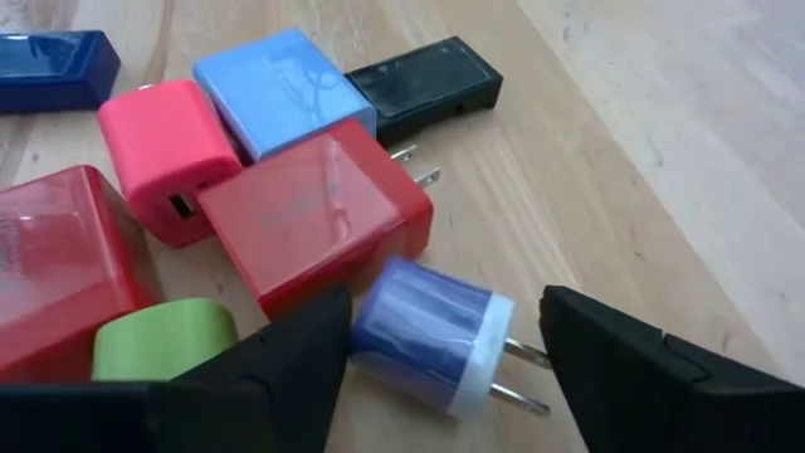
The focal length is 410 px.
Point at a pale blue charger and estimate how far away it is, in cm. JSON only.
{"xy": [283, 92], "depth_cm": 13.9}
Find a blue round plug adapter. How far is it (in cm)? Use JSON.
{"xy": [429, 334], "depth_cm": 9.1}
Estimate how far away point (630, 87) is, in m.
0.184
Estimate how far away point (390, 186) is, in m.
0.122
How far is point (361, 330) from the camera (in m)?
0.092
